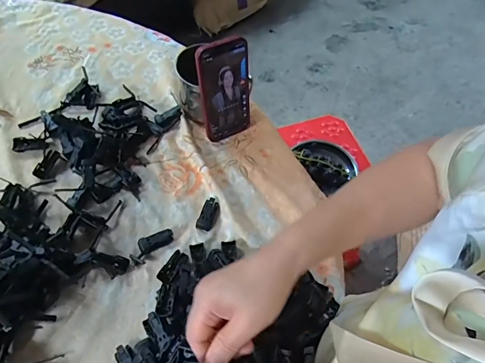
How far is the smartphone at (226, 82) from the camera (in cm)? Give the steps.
Opposite edges: (218, 39), (232, 135)
Actual size parallel to the image plane ≈ 14.3 cm
Size in the image = sqrt((232 - 218)^2 + (135 - 39)^2) = 97 px
Focal length ≈ 380 px
Depth = focal length * actual size / size in the image = 380 * 14.3 / 97 = 56.0 cm
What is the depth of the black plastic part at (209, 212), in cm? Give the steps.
Opposite edges: (215, 198), (201, 230)
Actual size parallel to the image plane ≈ 5.0 cm
Size in the image = sqrt((215 - 201)^2 + (230 - 198)^2) = 35 px
Depth = focal length * actual size / size in the image = 380 * 5.0 / 35 = 54.3 cm
